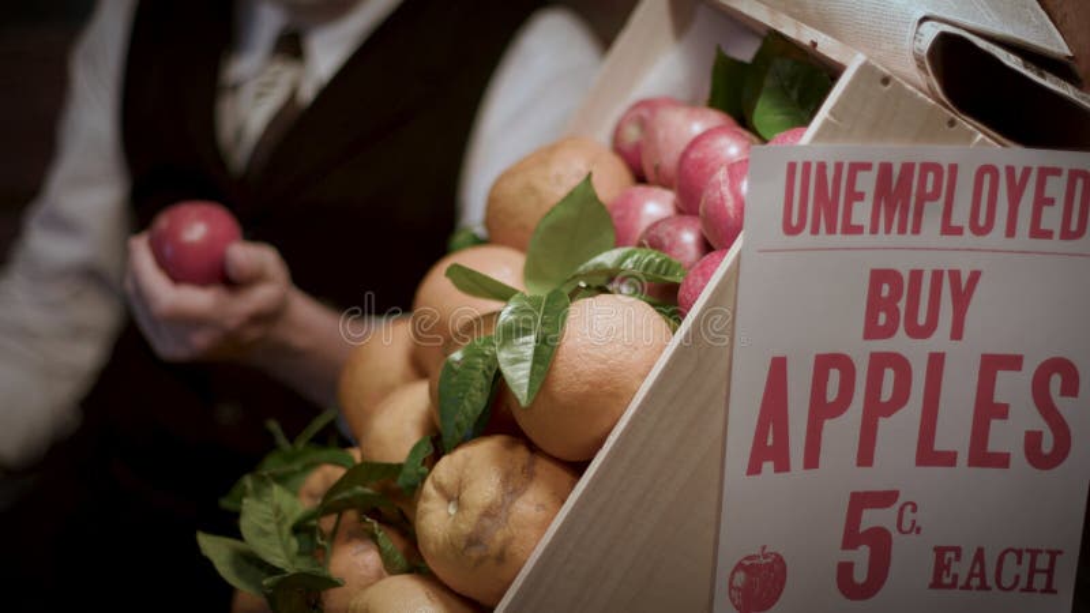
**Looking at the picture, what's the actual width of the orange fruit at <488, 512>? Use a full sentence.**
A gripper closing on the orange fruit at <488, 512> needs an opening of about 8.1 centimetres.

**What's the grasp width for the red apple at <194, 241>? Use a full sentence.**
The real width of the red apple at <194, 241> is roughly 7.8 centimetres.

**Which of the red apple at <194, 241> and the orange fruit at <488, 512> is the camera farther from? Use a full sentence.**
In this photo, of the red apple at <194, 241> and the orange fruit at <488, 512>, the more distant one is the red apple.

